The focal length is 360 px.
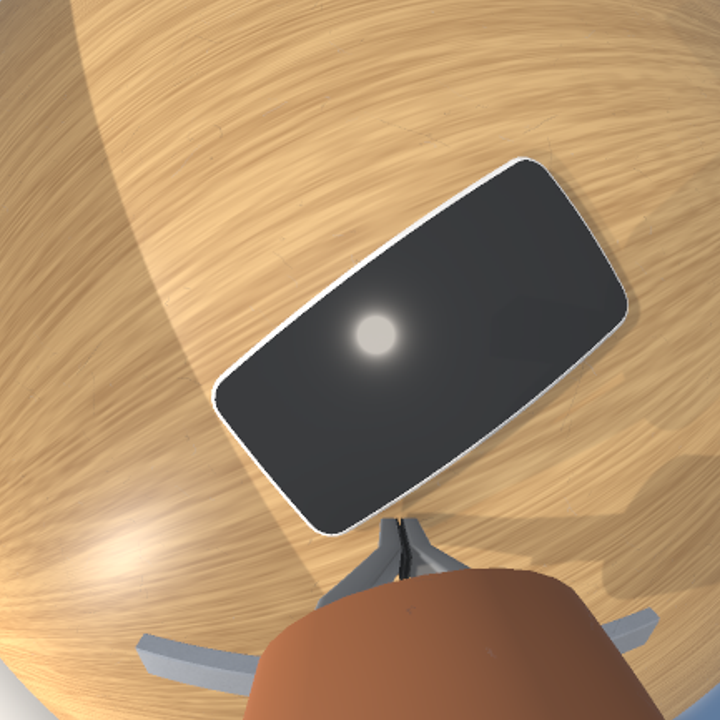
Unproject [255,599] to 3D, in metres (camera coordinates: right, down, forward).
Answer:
(-0.045, 0.104, 0.125)

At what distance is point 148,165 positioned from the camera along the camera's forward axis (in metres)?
0.113

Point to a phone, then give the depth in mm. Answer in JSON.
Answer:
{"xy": [423, 348], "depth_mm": 108}

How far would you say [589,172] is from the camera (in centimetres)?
10.9

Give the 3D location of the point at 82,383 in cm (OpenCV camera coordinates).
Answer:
(-11.8, 0.7, 12.0)

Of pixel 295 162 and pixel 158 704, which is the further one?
pixel 158 704

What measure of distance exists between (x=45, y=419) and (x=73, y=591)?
0.112m

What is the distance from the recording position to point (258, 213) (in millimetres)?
114

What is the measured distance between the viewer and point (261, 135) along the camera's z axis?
0.111 metres

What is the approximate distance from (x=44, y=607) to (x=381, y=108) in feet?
1.158

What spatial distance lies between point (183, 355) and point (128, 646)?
19.1 centimetres

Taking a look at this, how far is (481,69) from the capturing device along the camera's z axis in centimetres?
10.7

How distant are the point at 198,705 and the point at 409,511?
0.210m

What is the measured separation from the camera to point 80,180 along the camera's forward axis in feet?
0.371

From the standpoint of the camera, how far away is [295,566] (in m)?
0.123

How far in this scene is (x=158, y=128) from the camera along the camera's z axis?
11.1cm
